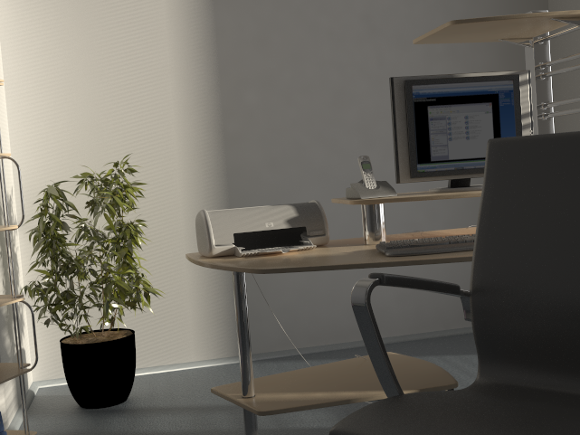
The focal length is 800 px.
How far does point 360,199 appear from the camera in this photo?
2.76 meters

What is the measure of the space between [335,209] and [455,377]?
1206 millimetres

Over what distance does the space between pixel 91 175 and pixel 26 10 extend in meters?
0.93

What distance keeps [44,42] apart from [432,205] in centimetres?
222

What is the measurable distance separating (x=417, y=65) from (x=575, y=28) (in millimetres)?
1682

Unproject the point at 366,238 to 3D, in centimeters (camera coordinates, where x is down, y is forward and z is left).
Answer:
(7, 274, -26)

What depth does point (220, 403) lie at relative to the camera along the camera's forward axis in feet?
11.7

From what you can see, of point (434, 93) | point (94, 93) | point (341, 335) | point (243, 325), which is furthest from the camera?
point (341, 335)

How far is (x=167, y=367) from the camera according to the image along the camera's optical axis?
4272mm

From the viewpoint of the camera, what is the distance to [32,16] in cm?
410

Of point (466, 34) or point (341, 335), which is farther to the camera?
point (341, 335)

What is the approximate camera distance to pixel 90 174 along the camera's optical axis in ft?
12.8

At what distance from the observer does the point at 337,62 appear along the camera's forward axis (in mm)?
4384

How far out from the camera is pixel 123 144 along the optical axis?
420cm

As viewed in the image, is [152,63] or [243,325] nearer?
[243,325]

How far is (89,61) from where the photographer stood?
415 centimetres

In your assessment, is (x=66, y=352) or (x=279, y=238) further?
(x=66, y=352)

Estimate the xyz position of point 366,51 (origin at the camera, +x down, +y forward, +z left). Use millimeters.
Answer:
(-919, 4413, -421)

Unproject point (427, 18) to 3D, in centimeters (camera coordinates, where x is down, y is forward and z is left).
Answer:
(-112, 447, -77)

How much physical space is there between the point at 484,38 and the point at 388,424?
6.58ft

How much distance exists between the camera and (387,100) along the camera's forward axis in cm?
445

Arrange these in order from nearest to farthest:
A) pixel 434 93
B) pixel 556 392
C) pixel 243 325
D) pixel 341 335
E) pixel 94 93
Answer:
pixel 556 392 → pixel 243 325 → pixel 434 93 → pixel 94 93 → pixel 341 335

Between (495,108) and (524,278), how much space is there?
1.28m
